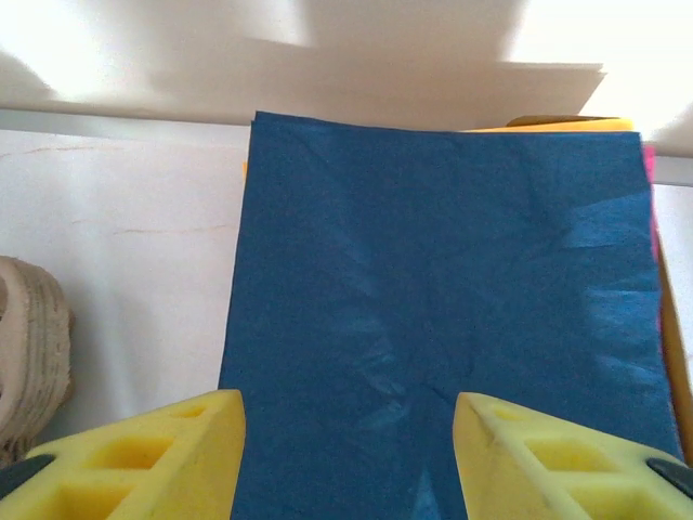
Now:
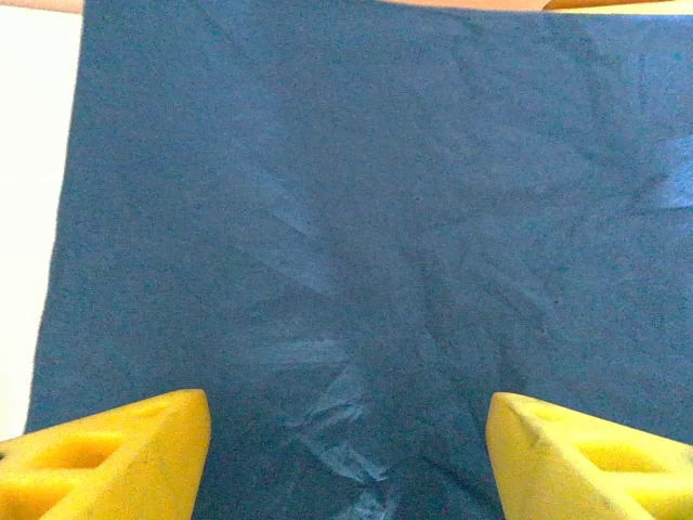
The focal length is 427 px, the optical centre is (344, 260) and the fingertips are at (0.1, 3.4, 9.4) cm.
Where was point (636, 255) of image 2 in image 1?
[552, 276]
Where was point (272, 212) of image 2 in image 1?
[344, 252]
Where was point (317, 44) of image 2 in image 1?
[369, 157]
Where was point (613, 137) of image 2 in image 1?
[539, 206]
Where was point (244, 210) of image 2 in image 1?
[328, 251]
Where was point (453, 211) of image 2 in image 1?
[443, 251]
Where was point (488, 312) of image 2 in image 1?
[465, 307]
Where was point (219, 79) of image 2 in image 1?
[315, 181]
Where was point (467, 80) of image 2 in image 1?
[454, 175]
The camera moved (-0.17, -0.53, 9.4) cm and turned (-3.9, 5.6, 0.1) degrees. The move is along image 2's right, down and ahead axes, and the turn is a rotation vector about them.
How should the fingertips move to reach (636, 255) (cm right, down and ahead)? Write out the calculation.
In image 1: (552, 276)
Lens distortion: small
Corrected for the turn = (552, 276) rotated by (3.9, -5.6, -0.1) degrees = (503, 247)
Disparity in x = 503 - 636 = -133 px
Pixels from centre = 503 - 344 = 159 px
Depth = (focal length × move right - pixels from centre × move ahead) / disparity = (427 × (-0.17) - 159 × 9.4) / (-133) = (-72.59 - 1494.6) / (-133) = -1567.19 / (-133) = 11.8 cm
Right of the camera = (x - centre x) × depth / focal length = (636 - 344) × 11.8 / 427 = 8.1 cm
Down from the camera = (y - centre y) × depth / focal length = (255 - 260) × 11.8 / 427 = -0.1 cm
From the fingertips = (right, down, depth) - fingertips = (8.1, -0.1, 11.8) - (0.1, 3.4, 9.4) = (8.0, -3.5, 2.4) cm
Between the fingers? no
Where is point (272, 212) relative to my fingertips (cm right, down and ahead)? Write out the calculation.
In image 1: (344, 252)
Lens distortion: small
Corrected for the turn = (344, 252) rotated by (3.9, -5.6, -0.1) degrees = (302, 223)
Disparity in x = 302 - 272 = 30 px
Pixels from centre = 302 - 344 = -42 px
Depth = (focal length × move right - pixels from centre × move ahead) / disparity = (427 × (-0.17) - (-42) × 9.4) / 30 = (-72.59 - (-394.8)) / 30 = 322.21 / 30 = 10.7 cm
Right of the camera = (x - centre x) × depth / focal length = (272 - 344) × 10.7 / 427 = -1.8 cm
Down from the camera = (y - centre y) × depth / focal length = (212 - 260) × 10.7 / 427 = -1.2 cm
From the fingertips = (right, down, depth) - fingertips = (-1.8, -1.2, 10.7) - (0.1, 3.4, 9.4) = (-1.9, -4.6, 1.3) cm
Between the fingers? no
